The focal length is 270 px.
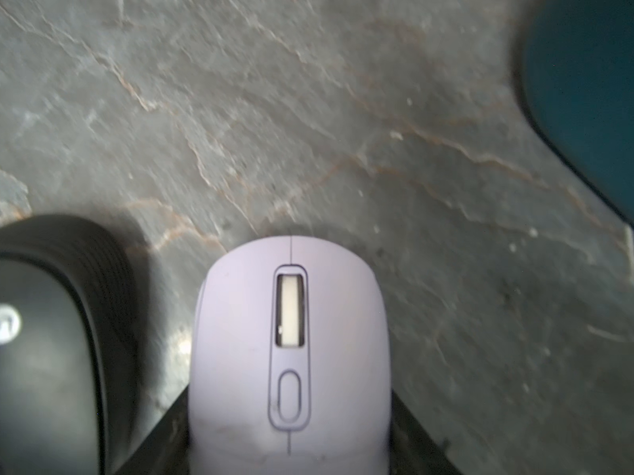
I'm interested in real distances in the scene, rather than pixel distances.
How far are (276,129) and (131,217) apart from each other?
0.07 m

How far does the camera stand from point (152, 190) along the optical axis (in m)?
0.10

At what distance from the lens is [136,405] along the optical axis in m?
0.09

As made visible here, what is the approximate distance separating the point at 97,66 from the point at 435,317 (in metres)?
0.17

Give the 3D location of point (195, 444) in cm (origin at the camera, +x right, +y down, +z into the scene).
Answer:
(-3.1, 4.9, 6.4)

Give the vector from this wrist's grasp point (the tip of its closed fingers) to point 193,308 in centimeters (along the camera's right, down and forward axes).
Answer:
(-3.8, -2.6, 0.2)

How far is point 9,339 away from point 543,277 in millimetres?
175

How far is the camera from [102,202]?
3.84 inches

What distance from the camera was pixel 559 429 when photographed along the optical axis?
104 mm

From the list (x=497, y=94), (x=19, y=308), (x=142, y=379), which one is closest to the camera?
(x=19, y=308)

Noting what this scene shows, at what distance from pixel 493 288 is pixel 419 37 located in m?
0.10

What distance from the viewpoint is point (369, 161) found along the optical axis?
10.7 cm

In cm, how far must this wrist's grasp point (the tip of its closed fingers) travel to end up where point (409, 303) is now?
5.2

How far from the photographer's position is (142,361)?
9.3 cm

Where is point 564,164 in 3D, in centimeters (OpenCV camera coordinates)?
(9.4, -2.6, 11.3)

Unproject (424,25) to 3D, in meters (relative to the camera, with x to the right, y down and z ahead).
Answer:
(0.043, -0.081, 0.114)

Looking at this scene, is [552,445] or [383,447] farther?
[552,445]

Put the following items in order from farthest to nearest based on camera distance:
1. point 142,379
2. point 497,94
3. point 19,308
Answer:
point 497,94, point 142,379, point 19,308

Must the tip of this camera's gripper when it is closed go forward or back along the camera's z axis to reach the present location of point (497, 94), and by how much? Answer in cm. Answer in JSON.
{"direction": "forward", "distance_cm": 1.9}

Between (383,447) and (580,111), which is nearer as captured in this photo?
(383,447)

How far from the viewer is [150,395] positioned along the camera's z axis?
9.2cm

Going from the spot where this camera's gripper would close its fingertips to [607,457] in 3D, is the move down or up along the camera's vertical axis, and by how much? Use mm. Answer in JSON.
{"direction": "down", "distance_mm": 21}

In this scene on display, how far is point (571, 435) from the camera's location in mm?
104

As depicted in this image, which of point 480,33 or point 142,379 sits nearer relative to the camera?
point 142,379

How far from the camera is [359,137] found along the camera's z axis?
10.8cm

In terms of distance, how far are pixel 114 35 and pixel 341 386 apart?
0.15 metres

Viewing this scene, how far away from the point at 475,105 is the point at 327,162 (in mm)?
63
